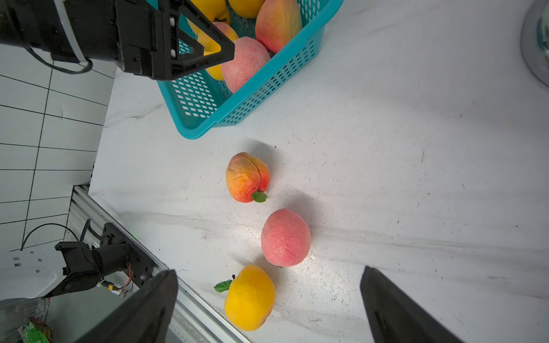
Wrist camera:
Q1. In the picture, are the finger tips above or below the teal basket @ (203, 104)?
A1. The finger tips appear below the teal basket @ (203, 104) in the picture.

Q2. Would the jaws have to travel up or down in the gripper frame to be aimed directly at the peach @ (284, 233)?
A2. In the gripper's own frame, the vertical direction toward the peach @ (284, 233) is down.

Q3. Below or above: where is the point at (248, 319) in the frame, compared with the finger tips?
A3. In the frame, the point at (248, 319) is below the finger tips.

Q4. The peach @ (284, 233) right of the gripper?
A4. yes

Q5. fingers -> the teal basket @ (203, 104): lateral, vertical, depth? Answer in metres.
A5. 0.115 m to the left, 0.036 m up and 0.287 m forward, gripper frame.

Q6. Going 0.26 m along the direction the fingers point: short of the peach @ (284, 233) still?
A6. no

